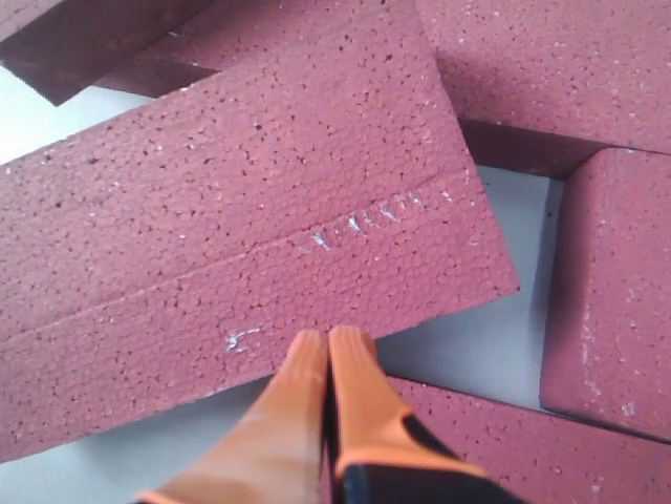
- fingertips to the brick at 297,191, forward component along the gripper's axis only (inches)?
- roughly 3.5 in
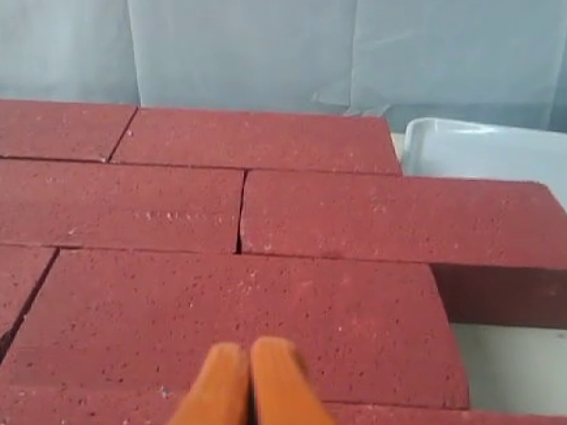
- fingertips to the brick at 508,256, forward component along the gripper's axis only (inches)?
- roughly 11.2 in
